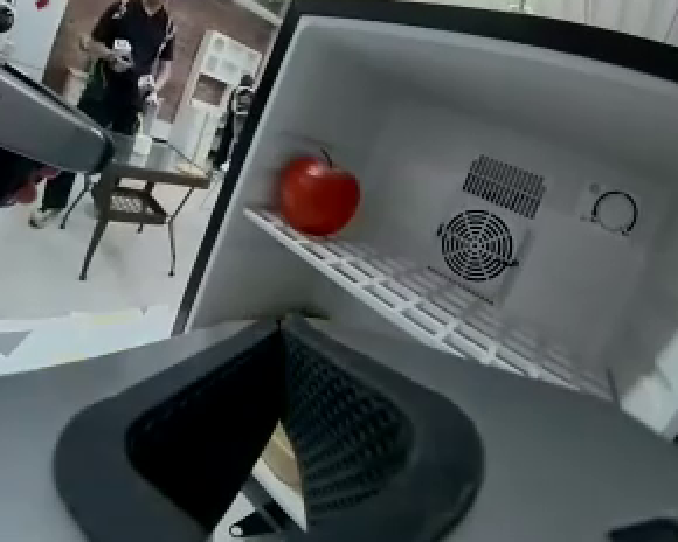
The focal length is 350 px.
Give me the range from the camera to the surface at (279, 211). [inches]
Close to 14.7 inches.
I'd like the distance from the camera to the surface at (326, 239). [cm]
Somewhere near 35.8 centimeters.
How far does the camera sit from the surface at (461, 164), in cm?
40.8 centimeters from the camera.
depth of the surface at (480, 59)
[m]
I'd estimate 0.210 meters.
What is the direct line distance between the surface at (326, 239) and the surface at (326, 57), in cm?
Around 18.5 centimeters, point to point.
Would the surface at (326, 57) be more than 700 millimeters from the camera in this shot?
Nope
